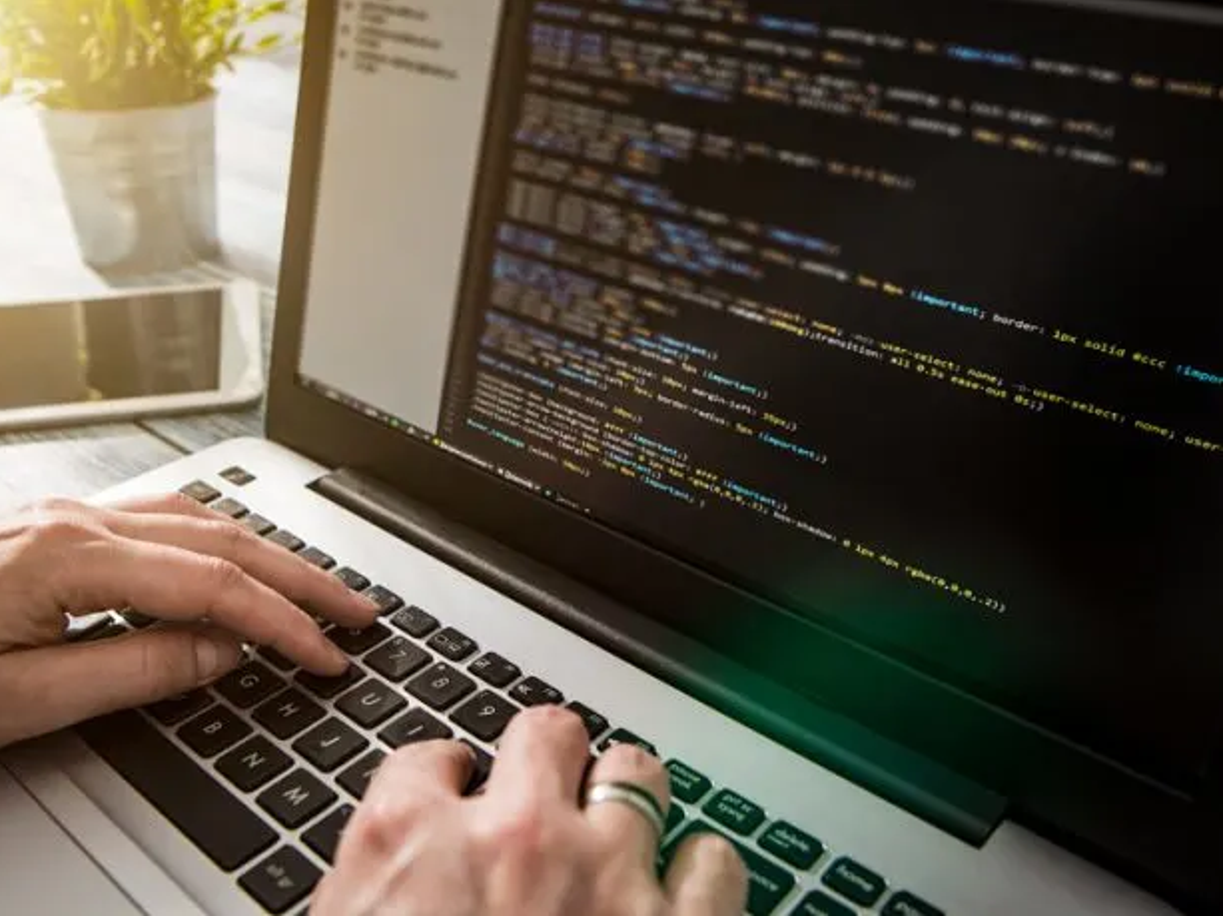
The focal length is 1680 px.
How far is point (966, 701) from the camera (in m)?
0.54
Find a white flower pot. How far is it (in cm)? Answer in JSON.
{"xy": [138, 184], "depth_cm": 91.8}
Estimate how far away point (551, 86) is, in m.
0.59
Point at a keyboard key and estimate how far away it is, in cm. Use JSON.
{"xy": [180, 789], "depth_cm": 55.0}
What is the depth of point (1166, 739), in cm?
51.2
